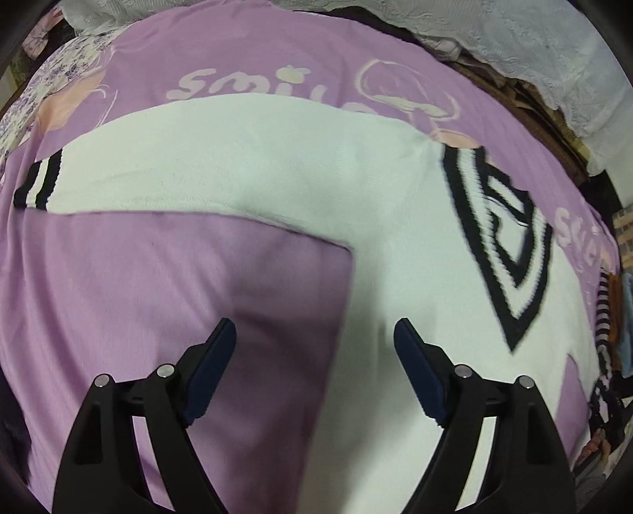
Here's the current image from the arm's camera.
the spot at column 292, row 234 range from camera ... 14.8 cm
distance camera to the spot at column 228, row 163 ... 14.9 cm
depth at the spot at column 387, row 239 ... 16.0 cm
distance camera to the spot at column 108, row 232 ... 11.7 cm
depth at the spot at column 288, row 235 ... 14.6 cm
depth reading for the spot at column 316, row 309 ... 13.7 cm
